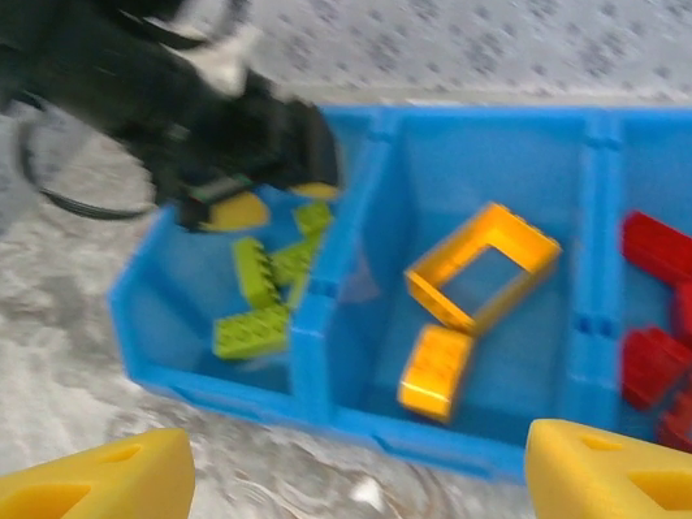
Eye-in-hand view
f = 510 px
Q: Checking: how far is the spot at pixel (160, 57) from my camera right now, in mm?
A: approximately 243 millimetres
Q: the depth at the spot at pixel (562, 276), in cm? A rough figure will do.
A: approximately 38 centimetres
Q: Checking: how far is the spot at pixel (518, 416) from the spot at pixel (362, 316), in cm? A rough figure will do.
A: approximately 13 centimetres
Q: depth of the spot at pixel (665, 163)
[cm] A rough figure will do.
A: approximately 35 centimetres
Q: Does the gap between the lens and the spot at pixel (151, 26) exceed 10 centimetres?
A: yep
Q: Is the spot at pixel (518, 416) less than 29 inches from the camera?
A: yep
